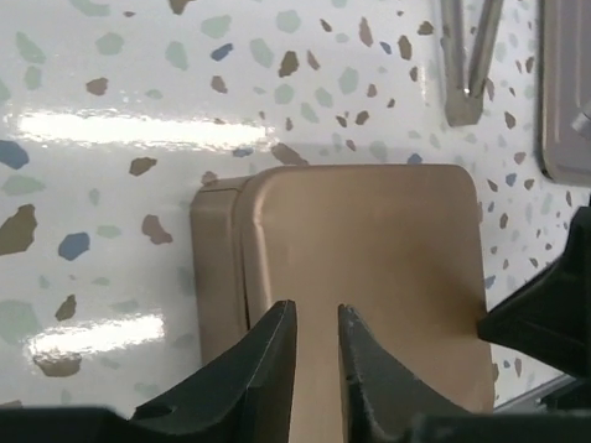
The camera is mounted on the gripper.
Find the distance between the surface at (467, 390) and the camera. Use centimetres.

Around 31.8 centimetres.

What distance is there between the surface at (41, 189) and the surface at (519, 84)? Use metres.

I get 0.421 metres.

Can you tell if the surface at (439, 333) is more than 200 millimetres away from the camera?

yes

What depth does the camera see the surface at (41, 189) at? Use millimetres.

I'd say 243 millimetres.

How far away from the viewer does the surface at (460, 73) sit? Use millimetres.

It's roughly 379 millimetres from the lens.

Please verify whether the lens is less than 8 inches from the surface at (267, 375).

yes

